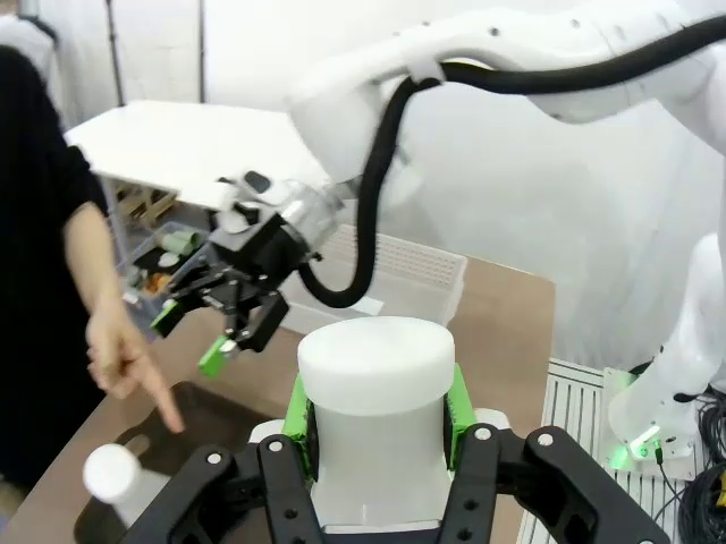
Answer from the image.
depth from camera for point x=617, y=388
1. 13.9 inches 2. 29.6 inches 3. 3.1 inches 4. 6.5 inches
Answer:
2.
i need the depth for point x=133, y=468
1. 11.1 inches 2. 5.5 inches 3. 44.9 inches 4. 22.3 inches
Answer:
1.
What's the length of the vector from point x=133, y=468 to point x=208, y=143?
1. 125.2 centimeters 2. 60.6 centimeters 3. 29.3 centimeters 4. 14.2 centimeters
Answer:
1.
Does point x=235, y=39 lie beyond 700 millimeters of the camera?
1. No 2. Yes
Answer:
2.
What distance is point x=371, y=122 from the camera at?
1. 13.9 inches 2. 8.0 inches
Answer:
1.
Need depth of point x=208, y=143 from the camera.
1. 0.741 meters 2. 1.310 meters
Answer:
2.
